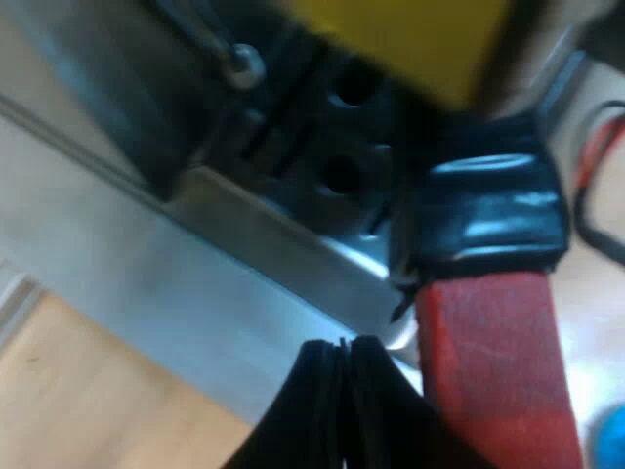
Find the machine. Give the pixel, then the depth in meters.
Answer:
(244,263), 0.247 meters

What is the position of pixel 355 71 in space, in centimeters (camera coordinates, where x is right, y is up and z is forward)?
(1.6, 7.8, 26.0)

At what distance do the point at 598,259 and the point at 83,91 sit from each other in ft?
0.79

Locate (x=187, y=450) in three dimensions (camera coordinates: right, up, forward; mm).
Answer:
(-61, -93, 275)

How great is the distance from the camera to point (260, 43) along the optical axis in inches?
9.98

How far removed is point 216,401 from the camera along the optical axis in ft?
0.77

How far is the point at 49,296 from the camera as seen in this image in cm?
29.4

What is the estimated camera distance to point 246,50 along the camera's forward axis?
21.9 cm

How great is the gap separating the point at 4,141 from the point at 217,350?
135 mm

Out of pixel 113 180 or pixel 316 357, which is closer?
pixel 316 357

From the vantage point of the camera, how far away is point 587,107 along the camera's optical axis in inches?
12.29

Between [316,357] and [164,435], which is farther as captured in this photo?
[164,435]

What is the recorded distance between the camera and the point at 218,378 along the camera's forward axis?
9.29 inches

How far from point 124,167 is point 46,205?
0.05 meters

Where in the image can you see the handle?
(493, 294)

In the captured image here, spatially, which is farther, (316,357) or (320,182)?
(320,182)

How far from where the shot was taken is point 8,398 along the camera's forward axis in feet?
0.93

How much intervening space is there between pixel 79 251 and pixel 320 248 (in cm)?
10.2

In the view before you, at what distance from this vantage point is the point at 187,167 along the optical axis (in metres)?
0.25
